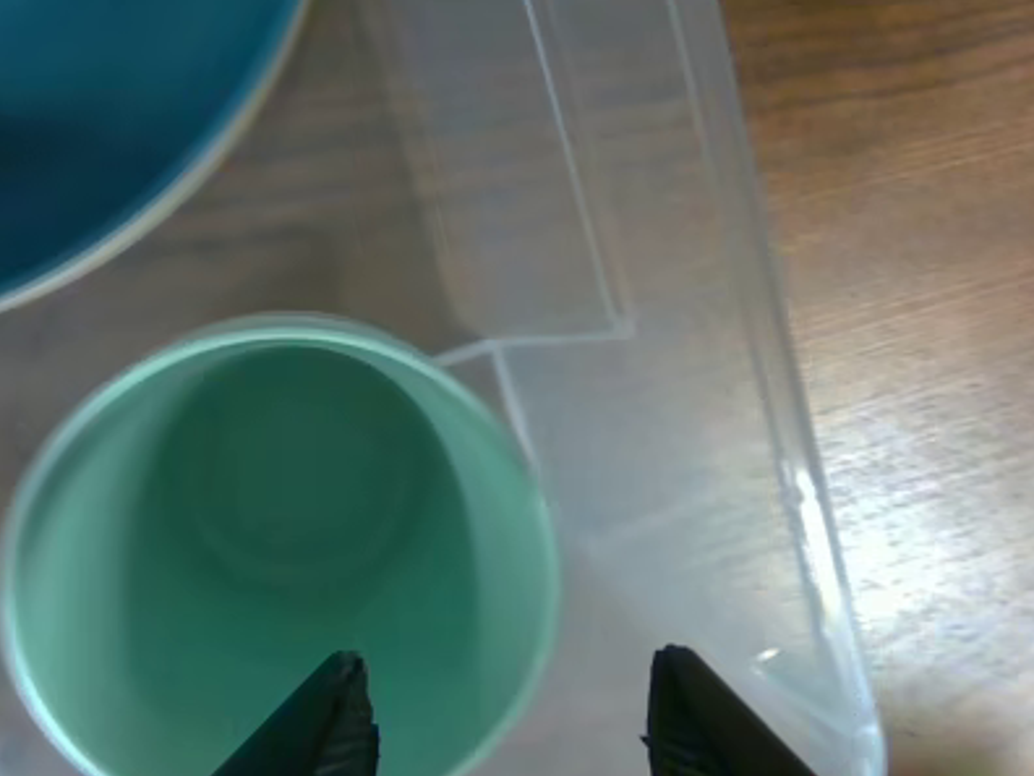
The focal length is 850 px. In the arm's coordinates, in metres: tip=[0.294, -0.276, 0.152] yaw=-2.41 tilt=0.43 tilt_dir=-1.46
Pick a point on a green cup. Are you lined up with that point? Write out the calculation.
Green cup: pixel (283, 508)
Going straight down, the gripper lands at: (386, 468)
Error right in the picture ≈ -0.027 m
Error up in the picture ≈ -0.009 m
Picture right, in the arm's axes = (cos(yaw), sin(yaw)) = (cos(-2.41), sin(-2.41)) = (-0.744, -0.668)
Picture up, in the arm's axes = (-sin(yaw), cos(yaw)) = (0.668, -0.744)
Move = error right × picture right + error up × picture up = -0.027 × (-0.744, -0.668) + (-0.009) × (0.668, -0.744) = (0.014, 0.025) m
Goal = tip + move = (0.294, -0.276) + (0.014, 0.025) = (0.308, -0.251) m
Length of the move = √(0.014² + 0.025²) = 0.029 m
Lined up (within 0.02 m)? 0.029 ≥ 0.02, so no
